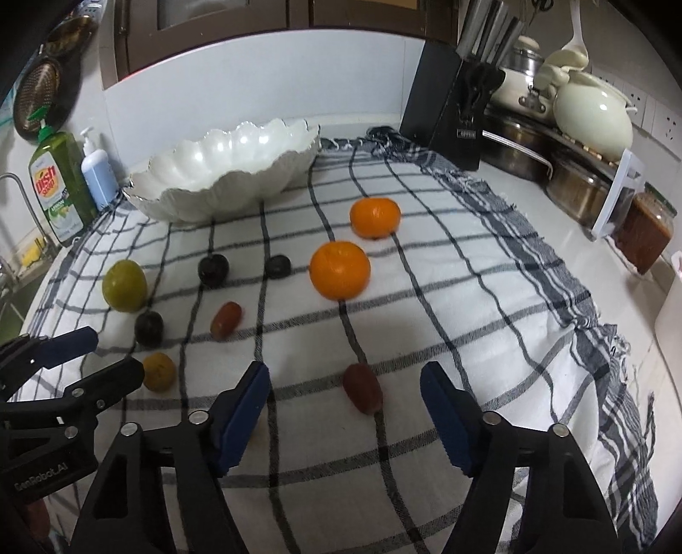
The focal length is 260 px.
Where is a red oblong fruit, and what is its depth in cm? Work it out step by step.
Location: (362, 387)
Edges: (348, 397), (378, 380)
Size in pixels = sqrt((378 - 348)^2 + (397 - 380)^2) = 34 px
Real size ≈ 1.9 cm
Distance from the camera = focal length * real size / size in pixels = 260 * 1.9 / 34 = 14.5 cm
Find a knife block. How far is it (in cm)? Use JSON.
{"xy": [451, 107], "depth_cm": 30.4}
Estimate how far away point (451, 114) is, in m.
0.314
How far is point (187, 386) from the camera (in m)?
0.145
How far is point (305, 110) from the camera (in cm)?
40.5
